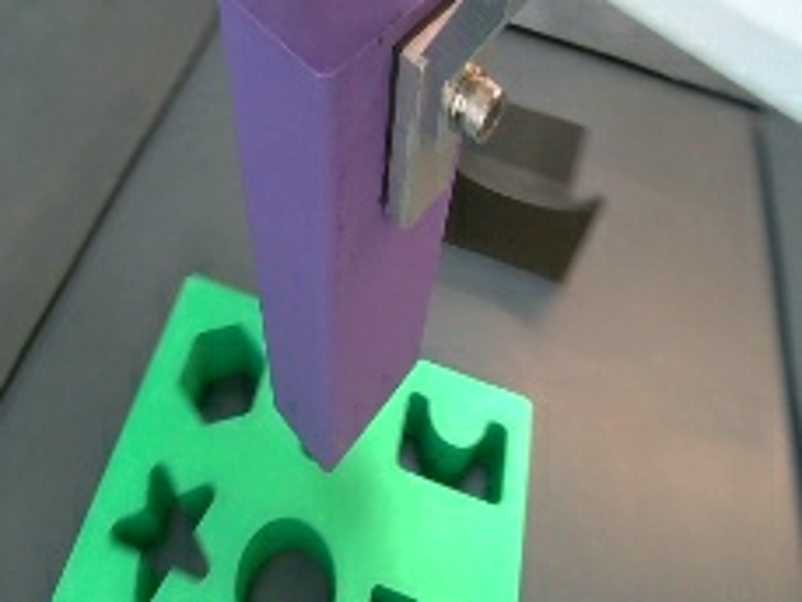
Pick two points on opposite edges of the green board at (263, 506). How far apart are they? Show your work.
Real size ≈ 23.5 cm
Endpoints: (98, 494), (524, 527)
Size in pixels = √((524 − 98)² + (527 − 494)²) = 427 px
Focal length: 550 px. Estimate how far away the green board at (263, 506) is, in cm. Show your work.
Distance = focal length × real size ÷ size in pixels = 550 × 23.5 ÷ 427 = 30.3 cm
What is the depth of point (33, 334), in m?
0.394
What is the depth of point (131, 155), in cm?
47.0
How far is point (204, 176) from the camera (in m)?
0.468
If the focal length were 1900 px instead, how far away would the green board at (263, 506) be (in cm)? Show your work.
Distance = focal length × real size ÷ size in pixels = 1900 × 23.5 ÷ 427 = 104.6 cm
